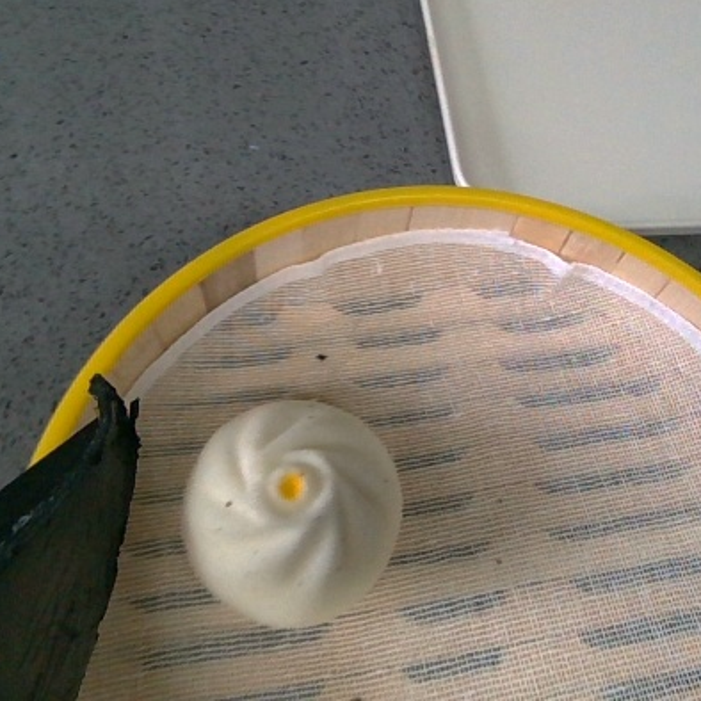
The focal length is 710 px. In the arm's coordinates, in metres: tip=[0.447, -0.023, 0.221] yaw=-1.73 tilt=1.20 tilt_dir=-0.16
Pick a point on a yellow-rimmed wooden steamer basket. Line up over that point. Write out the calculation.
Yellow-rimmed wooden steamer basket: pixel (547, 370)
Going straight down, the gripper lands at: (378, 626)
Gap right in the picture ≈ 0.056 m
Gap up in the picture ≈ 0.077 m
Picture right, in the arm's axes = (cos(yaw), sin(yaw)) = (cos(-1.73), sin(-1.73)) = (-0.159, -0.987)
Picture up, in the arm's axes = (-sin(yaw), cos(yaw)) = (0.987, -0.159)
Move = gap right · picture right + gap up · picture up = 0.056 · (-0.159, -0.987) + 0.077 · (0.987, -0.159) = (0.067, -0.068) m
Goal = tip + move = (0.447, -0.023) + (0.067, -0.068) = (0.514, -0.091) m
Distance to move = √(0.067² + (-0.068)²) = 0.095 m
Lined up before the move (within 0.02 m)? 0.095 ≥ 0.02, so no
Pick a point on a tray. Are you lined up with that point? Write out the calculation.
Tray: pixel (669, 52)
Going straight down, the gripper lands at: (378, 626)
Gap right in the picture ≈ 0.156 m
Gap up in the picture ≈ 0.284 m
Picture right, in the arm's axes = (cos(yaw), sin(yaw)) = (cos(-1.73), sin(-1.73)) = (-0.159, -0.987)
Picture up, in the arm's axes = (-sin(yaw), cos(yaw)) = (0.987, -0.159)
Move = gap right · picture right + gap up · picture up = 0.156 · (-0.159, -0.987) + 0.284 · (0.987, -0.159) = (0.256, -0.199) m
Goal = tip + move = (0.447, -0.023) + (0.256, -0.199) = (0.703, -0.222) m
Distance to move = √(0.256² + (-0.199)²) = 0.324 m
Lined up (within 0.02 m)? 0.324 ≥ 0.02, so no
